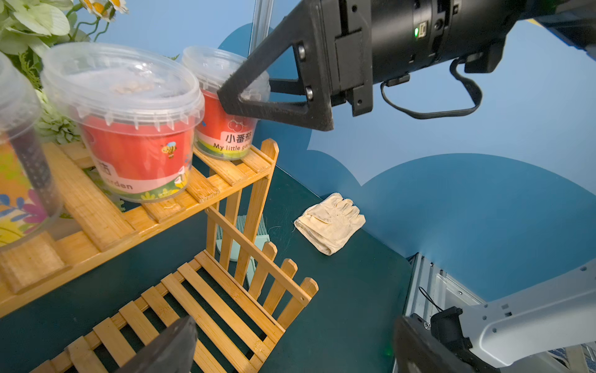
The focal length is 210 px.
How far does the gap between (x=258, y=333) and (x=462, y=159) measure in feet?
1.82

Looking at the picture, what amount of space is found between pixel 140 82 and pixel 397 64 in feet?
0.52

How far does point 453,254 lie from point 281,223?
48.6 cm

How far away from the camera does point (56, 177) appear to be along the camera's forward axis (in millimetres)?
128

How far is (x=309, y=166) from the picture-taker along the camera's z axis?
2.217ft

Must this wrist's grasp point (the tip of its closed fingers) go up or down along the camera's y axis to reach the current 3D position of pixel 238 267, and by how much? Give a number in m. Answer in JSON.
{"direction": "down", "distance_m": 0.053}

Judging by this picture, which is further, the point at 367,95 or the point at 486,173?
the point at 486,173

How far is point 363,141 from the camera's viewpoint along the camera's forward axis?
0.57 metres

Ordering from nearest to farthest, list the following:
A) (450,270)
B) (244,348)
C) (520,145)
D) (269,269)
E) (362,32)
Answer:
(362,32)
(269,269)
(244,348)
(520,145)
(450,270)

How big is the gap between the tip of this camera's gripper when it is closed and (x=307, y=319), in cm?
34.0

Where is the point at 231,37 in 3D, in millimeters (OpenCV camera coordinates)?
(-175, -433, 584)

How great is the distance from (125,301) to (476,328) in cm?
53.8

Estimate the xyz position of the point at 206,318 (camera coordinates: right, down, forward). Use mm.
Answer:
(-139, 171, 332)

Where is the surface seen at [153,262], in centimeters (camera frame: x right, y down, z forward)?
(-25.1, 9.9, 37.5)

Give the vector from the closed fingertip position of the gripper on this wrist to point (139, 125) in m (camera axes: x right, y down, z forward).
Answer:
(-0.078, -0.087, 0.010)

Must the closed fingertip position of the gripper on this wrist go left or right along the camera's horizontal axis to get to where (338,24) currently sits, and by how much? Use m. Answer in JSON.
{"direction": "right", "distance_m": 0.024}

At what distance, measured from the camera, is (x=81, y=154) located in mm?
144

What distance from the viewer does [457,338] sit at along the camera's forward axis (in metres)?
0.33

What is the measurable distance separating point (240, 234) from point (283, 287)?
94 millimetres

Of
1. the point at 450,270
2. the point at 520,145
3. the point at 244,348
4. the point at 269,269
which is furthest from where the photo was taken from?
the point at 450,270

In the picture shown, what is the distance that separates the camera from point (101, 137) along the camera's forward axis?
10.7 centimetres

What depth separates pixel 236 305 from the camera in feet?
1.22

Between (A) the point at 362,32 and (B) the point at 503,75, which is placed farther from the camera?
(B) the point at 503,75

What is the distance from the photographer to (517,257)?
0.51m

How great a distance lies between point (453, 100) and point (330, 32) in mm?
474

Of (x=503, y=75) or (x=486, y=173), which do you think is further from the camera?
(x=486, y=173)

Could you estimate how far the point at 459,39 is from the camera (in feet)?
0.43
